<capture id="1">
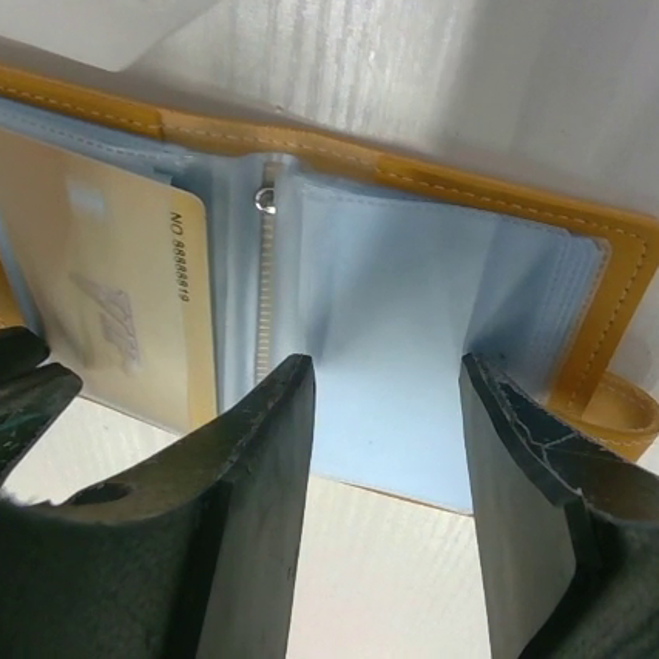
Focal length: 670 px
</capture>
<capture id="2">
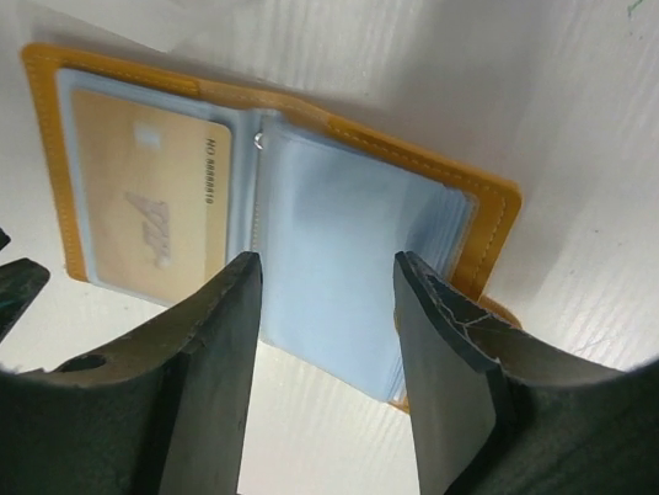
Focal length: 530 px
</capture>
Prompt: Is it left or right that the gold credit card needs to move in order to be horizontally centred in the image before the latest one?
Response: Right.

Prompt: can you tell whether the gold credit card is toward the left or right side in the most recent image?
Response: Left.

